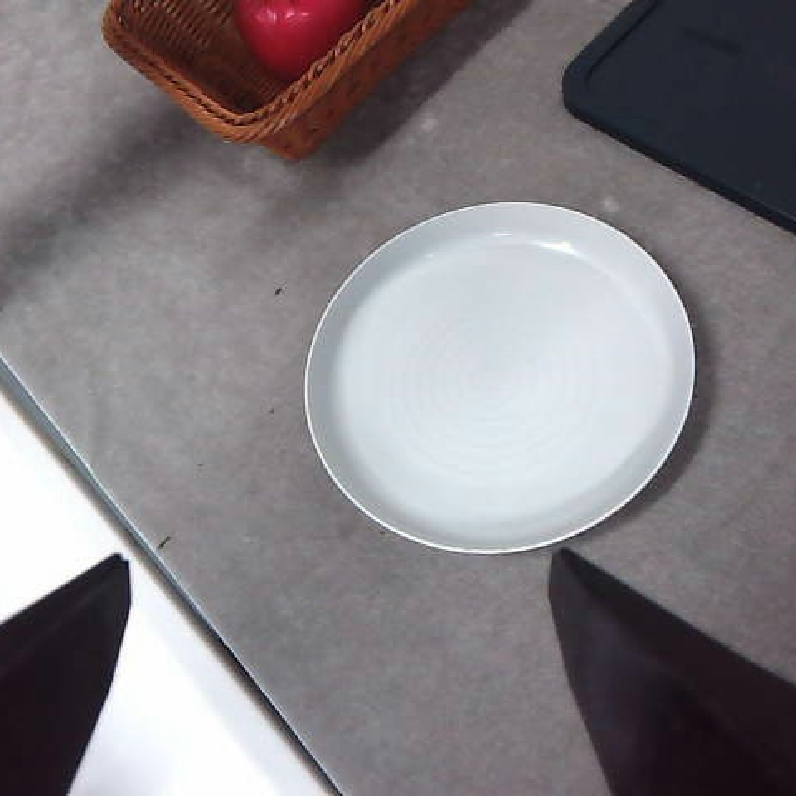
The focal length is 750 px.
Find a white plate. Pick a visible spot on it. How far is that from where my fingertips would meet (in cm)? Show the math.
Where the fingertips would meet: at (345, 575), depth ≈ 12.3 cm
White plate: at (501, 378), depth ≈ 37.2 cm
Ahead = object depth - fingertip depth = 37.2 - 12.3 = 24.9 cm
Right of the fingertips ≈ 8.0 cm
Down from the fingertips ≈ -3.8 cm
Distance = √(ahead² + right² + down²) = √(24.9² + 8.0² + (-3.8)²) = 26.4 cm
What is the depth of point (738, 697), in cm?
7.8
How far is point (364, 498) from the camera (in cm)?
36.0
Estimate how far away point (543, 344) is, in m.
0.372
